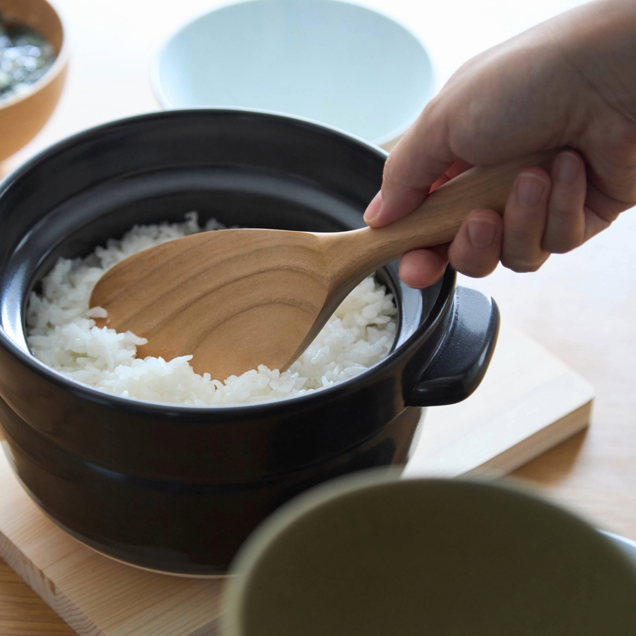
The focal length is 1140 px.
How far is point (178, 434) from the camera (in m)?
0.34
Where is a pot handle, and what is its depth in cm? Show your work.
Pixel: (459, 352)
Endpoints: (431, 405), (488, 296)
Apparent size = √((488 - 431)² + (405 - 296)²) = 123 px
Real size ≈ 4.3 cm
Distance from the camera = focal length · real size / apparent size = 1140 · 4.3 / 123 = 39.9 cm
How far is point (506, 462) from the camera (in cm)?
46.8
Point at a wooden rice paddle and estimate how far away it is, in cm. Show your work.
Pixel: (274, 279)
Endpoints: (100, 324), (554, 155)
Apparent size = √((554 - 100)² + (324 - 155)²) = 484 px
Real size ≈ 18.6 cm
Distance from the camera = focal length · real size / apparent size = 1140 · 18.6 / 484 = 43.8 cm
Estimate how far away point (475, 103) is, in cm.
39.0
